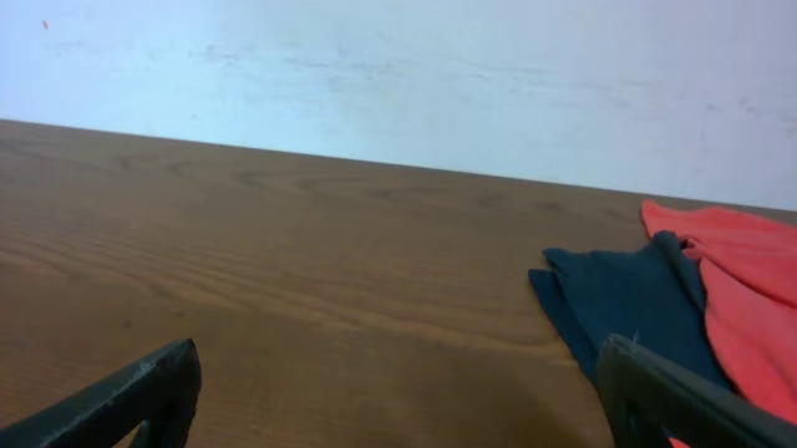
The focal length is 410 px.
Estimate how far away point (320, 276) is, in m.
0.38
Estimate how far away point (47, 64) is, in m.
0.64
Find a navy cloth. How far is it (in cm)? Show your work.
Pixel: (629, 294)
Opposite edges: (558, 331), (704, 309)
Apparent size = sqrt((704 - 558)**2 + (331 - 309)**2) = 148 px
Physical size ~ 12.7 cm
Distance = focal length * physical size / apparent size = 410 * 12.7 / 148 = 35.2 cm
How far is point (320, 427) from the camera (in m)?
0.25
